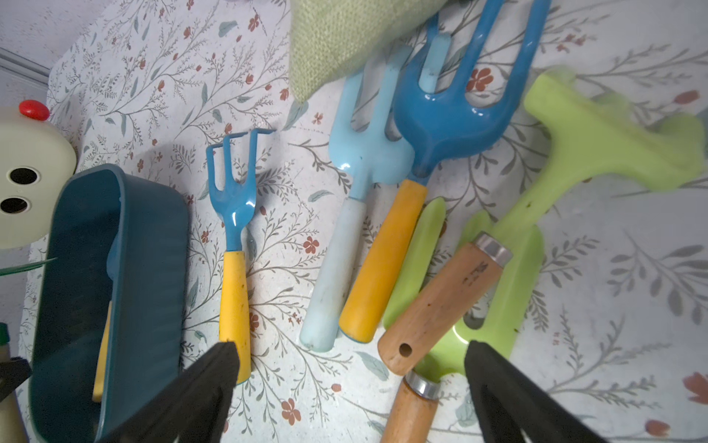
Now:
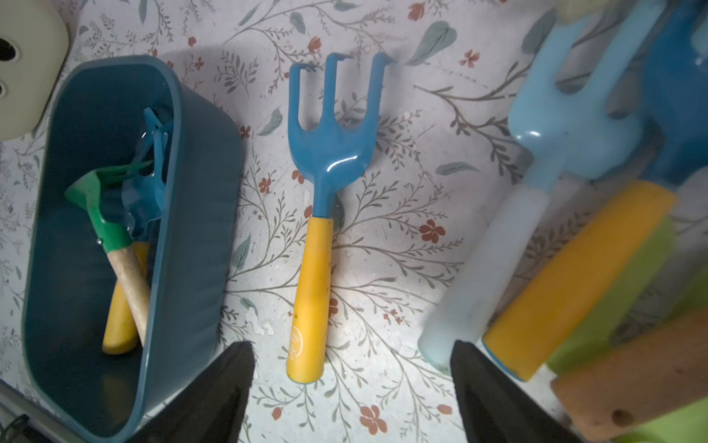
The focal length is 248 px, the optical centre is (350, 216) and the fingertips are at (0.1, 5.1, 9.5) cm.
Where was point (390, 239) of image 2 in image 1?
[286, 258]
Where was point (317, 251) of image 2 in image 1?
[230, 277]
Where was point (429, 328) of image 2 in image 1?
[306, 319]
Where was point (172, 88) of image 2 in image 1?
[120, 184]
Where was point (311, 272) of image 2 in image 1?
[227, 295]
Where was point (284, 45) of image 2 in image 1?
[210, 133]
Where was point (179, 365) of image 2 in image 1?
[138, 393]
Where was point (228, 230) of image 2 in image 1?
[180, 277]
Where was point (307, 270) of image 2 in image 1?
[225, 293]
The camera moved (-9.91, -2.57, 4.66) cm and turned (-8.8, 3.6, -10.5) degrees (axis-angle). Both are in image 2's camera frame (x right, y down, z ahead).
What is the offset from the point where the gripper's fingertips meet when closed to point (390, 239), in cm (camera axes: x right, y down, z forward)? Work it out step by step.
Same point in image 1: (286, 258)
Lens distortion: small
Without the rotation = (286, 258) rotated by (8.8, -3.6, 10.5) degrees = (267, 206)
Parallax in x = 267 − 390 = -123 px
Pixels from centre = 267 − 350 = -83 px
Depth = (focal length × move right − pixels from centre × move ahead) ÷ parallax = (248 × (-9.91) − (-83) × 4.66) ÷ (-123) = (-2457.68 − (-386.78)) ÷ (-123) = -2070.9 ÷ (-123) = 16.8 cm
Right of the camera ≈ 2.7 cm
Down from the camera ≈ 1.4 cm
From the fingertips = (right, down, depth) − fingertips = (2.7, 1.4, 16.8) − (0.1, 5.1, 9.5) = (2.6, -3.7, 7.3) cm
Between the fingers? no
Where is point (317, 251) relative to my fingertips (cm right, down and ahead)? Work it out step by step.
Same point in image 1: (230, 277)
Lens distortion: small
Without the rotation = (230, 277) rotated by (8.8, -3.6, 10.5) degrees = (207, 215)
Parallax in x = 207 − 317 = -110 px
Pixels from centre = 207 − 350 = -143 px
Depth = (focal length × move right − pixels from centre × move ahead) ÷ parallax = (248 × (-9.91) − (-143) × 4.66) ÷ (-110) = (-2457.68 − (-666.38)) ÷ (-110) = -1791.3 ÷ (-110) = 16.3 cm
Right of the camera ≈ -2.2 cm
Down from the camera ≈ 2.1 cm
From the fingertips = (right, down, depth) − fingertips = (-2.2, 2.1, 16.3) − (0.1, 5.1, 9.5) = (-2.3, -3.0, 6.8) cm
Between the fingers? no
